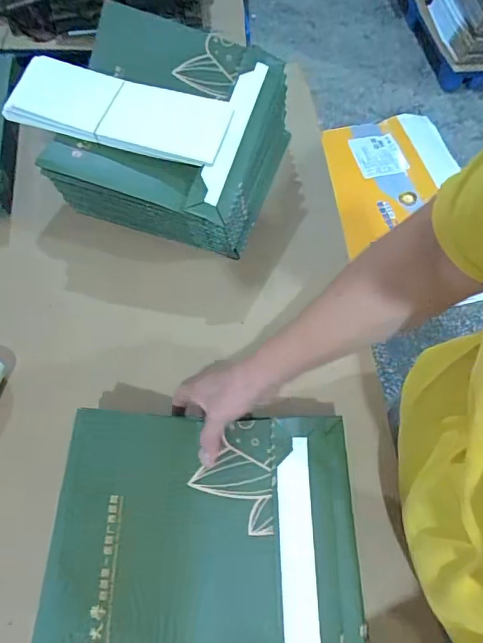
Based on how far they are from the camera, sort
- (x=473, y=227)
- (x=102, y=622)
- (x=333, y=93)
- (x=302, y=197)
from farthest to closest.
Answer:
(x=333, y=93) → (x=302, y=197) → (x=102, y=622) → (x=473, y=227)

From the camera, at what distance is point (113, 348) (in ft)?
2.025

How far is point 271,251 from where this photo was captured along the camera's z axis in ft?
2.187

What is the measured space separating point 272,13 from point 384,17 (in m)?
0.530

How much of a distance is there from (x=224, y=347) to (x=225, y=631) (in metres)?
0.309

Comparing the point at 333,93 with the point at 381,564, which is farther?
the point at 333,93

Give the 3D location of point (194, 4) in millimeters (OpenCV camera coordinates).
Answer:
(-167, -1136, 1671)

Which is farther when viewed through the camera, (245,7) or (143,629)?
(245,7)

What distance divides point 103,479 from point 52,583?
0.309 ft

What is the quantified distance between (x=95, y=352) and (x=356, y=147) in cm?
139.5

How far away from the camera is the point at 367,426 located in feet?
1.846

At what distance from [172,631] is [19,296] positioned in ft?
1.472

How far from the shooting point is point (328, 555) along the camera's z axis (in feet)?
1.464

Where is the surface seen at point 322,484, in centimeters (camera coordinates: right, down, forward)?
(8.4, 17.0, 47.4)

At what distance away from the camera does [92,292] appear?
64.1cm

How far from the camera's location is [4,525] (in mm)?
556

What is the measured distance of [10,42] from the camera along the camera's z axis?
1.604 m

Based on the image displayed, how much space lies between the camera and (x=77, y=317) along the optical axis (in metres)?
0.626

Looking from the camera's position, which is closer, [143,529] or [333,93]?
[143,529]

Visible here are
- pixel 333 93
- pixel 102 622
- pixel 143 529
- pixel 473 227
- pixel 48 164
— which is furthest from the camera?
pixel 333 93

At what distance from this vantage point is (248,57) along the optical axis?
0.624 metres

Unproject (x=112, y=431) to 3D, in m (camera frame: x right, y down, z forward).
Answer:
(-0.132, 0.113, 0.474)

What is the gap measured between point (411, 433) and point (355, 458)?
0.364 feet
